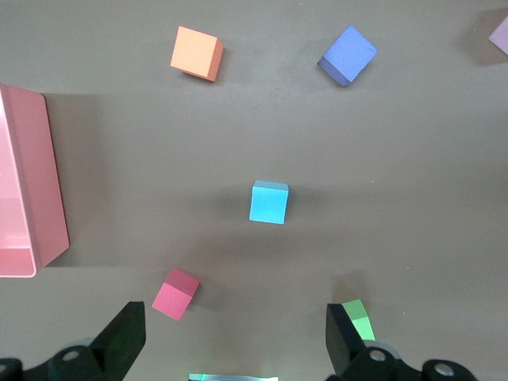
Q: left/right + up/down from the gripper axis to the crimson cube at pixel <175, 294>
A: 13.7cm left, then 15.4cm down.
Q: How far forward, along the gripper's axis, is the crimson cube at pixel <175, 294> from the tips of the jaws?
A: Approximately 38.1cm.
